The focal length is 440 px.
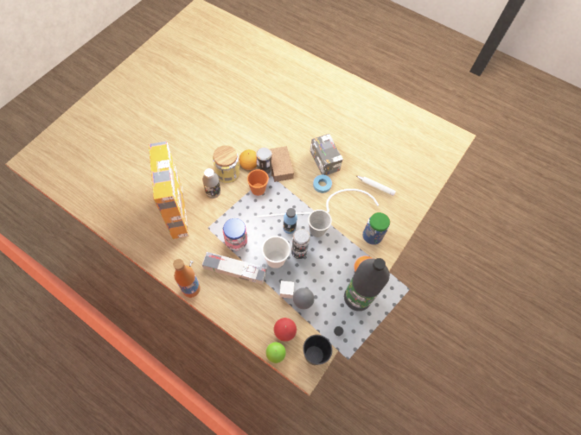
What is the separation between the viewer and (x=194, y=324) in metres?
2.276

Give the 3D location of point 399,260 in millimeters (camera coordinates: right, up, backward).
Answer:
(597, -235, -2494)

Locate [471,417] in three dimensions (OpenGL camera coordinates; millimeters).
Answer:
(845, -938, -2158)

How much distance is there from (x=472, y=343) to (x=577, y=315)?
57.8 cm

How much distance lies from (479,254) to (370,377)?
3.042 ft

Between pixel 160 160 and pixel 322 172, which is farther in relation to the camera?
pixel 322 172

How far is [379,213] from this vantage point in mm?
1440

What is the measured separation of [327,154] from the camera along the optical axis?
5.193ft

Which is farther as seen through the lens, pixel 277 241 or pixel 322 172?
pixel 322 172

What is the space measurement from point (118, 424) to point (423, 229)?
1.891m

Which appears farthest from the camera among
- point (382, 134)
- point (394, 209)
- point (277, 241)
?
point (382, 134)

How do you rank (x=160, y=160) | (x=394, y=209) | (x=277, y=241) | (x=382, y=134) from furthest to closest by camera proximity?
1. (x=382, y=134)
2. (x=394, y=209)
3. (x=277, y=241)
4. (x=160, y=160)

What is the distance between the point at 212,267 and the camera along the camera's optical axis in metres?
1.421

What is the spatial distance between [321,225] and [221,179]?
39.0cm

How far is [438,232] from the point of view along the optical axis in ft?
8.468

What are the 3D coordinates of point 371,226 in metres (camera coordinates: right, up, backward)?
(0.254, -0.029, -1.429)

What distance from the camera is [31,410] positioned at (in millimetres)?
2050

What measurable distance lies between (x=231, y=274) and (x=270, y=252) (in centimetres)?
15.2

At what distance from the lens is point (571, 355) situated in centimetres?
231.3

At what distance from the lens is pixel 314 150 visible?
1.626 m

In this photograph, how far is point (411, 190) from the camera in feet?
5.325

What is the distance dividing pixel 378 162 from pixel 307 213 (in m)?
0.344
